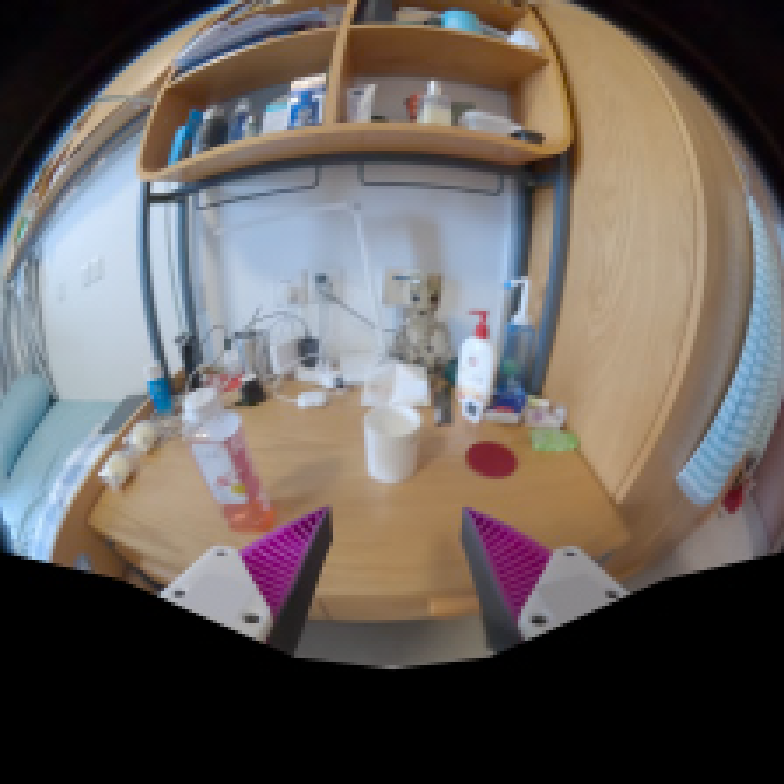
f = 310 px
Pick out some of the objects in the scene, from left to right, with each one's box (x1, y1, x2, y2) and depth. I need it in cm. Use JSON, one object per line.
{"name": "blue bottle", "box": [147, 364, 175, 416], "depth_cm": 50.2}
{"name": "pink drink bottle", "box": [186, 388, 276, 532], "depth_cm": 26.3}
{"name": "black power adapter", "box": [298, 336, 318, 368], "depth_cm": 66.8}
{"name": "white tissue", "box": [360, 360, 430, 406], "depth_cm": 58.9}
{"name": "white cup", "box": [364, 406, 420, 483], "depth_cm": 45.5}
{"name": "gray plush toy", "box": [392, 273, 455, 374], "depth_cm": 63.3}
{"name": "white pump bottle", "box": [455, 312, 497, 406], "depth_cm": 54.6}
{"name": "dark red round coaster", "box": [466, 441, 518, 480], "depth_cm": 46.7}
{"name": "clear blue pump bottle", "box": [497, 276, 536, 396], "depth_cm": 58.7}
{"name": "green plastic object", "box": [528, 430, 578, 452], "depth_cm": 48.8}

